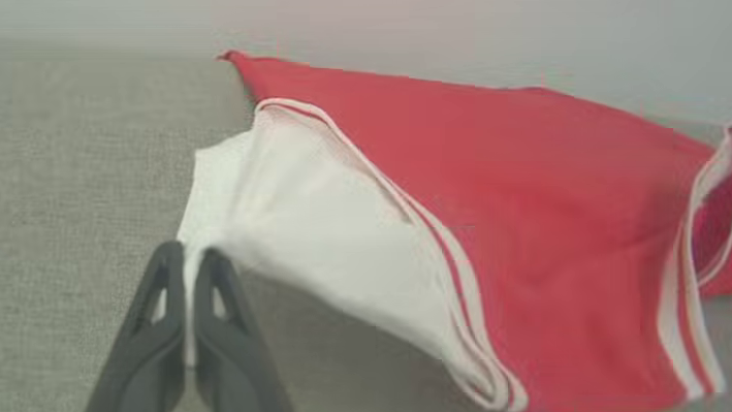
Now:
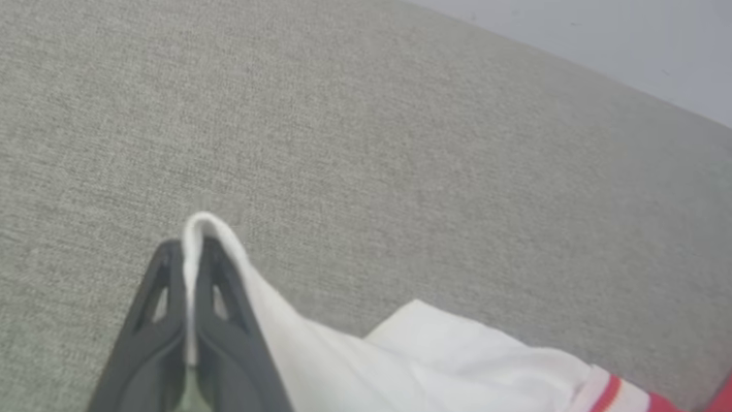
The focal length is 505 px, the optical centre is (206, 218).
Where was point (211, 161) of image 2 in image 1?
out of view
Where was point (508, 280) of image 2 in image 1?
out of view
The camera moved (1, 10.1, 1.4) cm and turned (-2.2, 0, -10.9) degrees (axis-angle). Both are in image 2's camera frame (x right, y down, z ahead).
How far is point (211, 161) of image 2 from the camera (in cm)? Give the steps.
Same point in image 1: out of view, so can't triangulate
Depth ≈ 17.7 cm
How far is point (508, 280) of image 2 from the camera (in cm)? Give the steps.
Same point in image 1: out of view, so can't triangulate
Depth ≈ 17.6 cm
